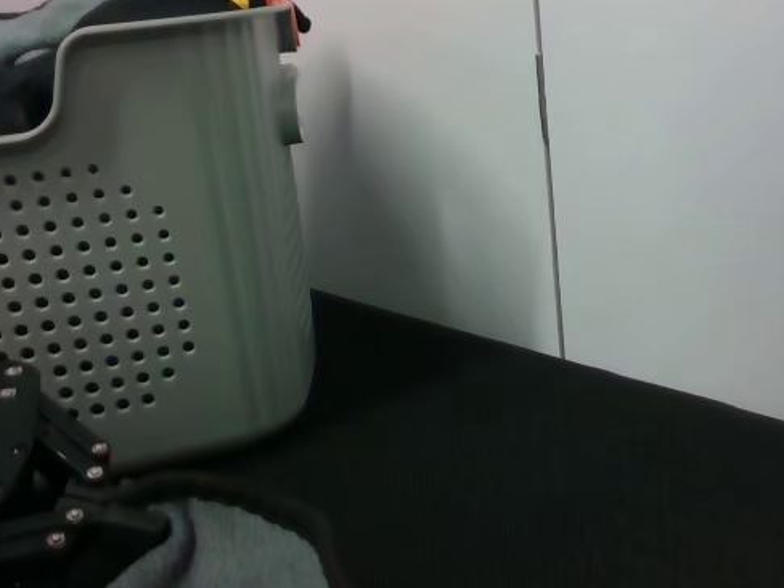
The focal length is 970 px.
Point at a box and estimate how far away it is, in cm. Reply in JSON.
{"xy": [150, 246], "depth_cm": 41.3}
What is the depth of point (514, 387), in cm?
54.9
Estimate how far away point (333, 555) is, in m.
0.39
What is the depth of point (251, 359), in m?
0.46
